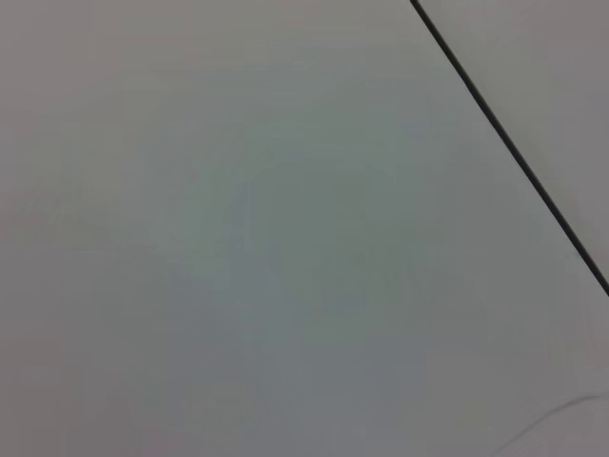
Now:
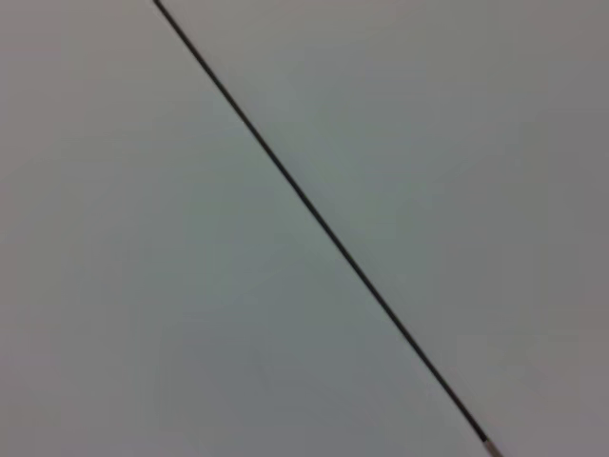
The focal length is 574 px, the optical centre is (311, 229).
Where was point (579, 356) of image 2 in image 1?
out of view
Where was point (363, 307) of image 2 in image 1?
[531, 216]
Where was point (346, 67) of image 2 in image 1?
out of view
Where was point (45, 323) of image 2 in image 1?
[200, 208]
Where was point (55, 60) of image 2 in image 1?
out of view
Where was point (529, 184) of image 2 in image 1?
out of view
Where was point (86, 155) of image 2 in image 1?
[243, 38]
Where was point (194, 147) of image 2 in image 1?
[355, 31]
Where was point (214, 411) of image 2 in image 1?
[361, 310]
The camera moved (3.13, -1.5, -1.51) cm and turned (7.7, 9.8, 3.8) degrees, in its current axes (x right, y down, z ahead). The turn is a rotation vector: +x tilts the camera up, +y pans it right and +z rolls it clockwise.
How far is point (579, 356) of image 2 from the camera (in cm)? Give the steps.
In image 1: out of view, so can't triangulate
Depth ~ 30.9 cm
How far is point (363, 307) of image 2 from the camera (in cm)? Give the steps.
In image 1: (531, 216)
Lens distortion: small
Corrected for the turn = (531, 216) rotated by (-7.7, -9.8, -3.8) degrees = (426, 281)
Disparity in x = 426 - 363 = 63 px
Pixels from centre = 426 - 311 = 115 px
Depth = (focal length * move right - pixels from centre * move ahead) / disparity = (574 * 3.13 - 115 * (-1.51)) / 63 = (1796.62 - (-173.65)) / 63 = 1970.27 / 63 = 31.3 cm
